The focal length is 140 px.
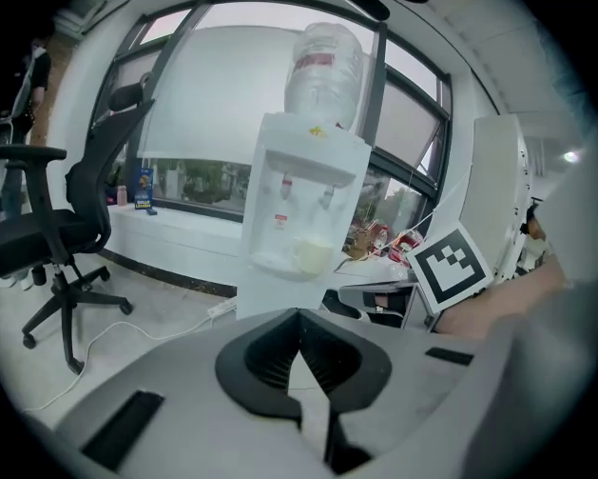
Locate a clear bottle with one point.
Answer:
(322, 54)

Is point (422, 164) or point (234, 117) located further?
point (422, 164)

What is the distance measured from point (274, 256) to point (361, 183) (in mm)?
335

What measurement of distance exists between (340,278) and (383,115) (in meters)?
1.310

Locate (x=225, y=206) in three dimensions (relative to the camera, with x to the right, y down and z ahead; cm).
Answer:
(-52.7, -24.0, 95.6)

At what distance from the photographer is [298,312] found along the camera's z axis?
10.2 centimetres

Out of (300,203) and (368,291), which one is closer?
(368,291)

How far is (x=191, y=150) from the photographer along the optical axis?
0.785 m

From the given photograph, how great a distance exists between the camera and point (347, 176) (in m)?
0.361

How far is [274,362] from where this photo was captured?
70mm

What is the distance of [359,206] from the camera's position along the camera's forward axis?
116.1 centimetres

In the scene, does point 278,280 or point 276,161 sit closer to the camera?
point 276,161

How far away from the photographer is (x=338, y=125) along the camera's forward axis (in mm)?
364

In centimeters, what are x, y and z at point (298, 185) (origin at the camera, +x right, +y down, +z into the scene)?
(-0.3, -15.0, 38.2)

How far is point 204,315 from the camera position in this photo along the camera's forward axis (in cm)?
61.2

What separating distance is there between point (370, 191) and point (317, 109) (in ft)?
3.105

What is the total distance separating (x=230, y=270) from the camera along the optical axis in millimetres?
724

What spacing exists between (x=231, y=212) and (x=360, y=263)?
898 mm
